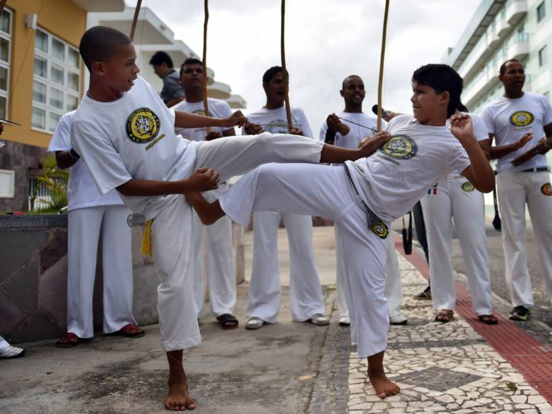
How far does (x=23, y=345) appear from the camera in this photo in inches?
162

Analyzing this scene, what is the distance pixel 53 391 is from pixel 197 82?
9.90 ft

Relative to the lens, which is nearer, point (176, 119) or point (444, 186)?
point (176, 119)

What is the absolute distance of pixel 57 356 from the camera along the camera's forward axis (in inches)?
150

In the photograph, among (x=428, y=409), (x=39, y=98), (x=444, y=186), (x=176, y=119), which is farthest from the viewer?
(x=39, y=98)

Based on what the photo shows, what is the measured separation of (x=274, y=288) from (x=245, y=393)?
1.92m

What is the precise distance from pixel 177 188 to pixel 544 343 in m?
2.66

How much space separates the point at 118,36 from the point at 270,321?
2732 millimetres

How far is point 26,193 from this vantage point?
31.6 ft

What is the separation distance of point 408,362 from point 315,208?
117 cm

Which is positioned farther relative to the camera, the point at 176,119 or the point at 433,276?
the point at 433,276

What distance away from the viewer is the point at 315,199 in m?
2.96

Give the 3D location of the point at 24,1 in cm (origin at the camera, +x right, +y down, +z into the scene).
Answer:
(-440, -359, 992)

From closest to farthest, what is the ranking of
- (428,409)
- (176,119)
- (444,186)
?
(428,409) < (176,119) < (444,186)

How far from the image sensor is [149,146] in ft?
9.40

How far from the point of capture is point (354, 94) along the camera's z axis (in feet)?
16.4

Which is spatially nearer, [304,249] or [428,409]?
[428,409]

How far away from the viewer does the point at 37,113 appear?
10.9 meters

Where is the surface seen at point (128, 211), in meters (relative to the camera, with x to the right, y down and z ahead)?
(-1.17, 0.03, 4.52)

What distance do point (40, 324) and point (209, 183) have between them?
229 centimetres

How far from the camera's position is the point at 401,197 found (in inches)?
119

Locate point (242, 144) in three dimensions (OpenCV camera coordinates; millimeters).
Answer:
(-172, -318, 2896)

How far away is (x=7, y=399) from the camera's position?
9.58 feet
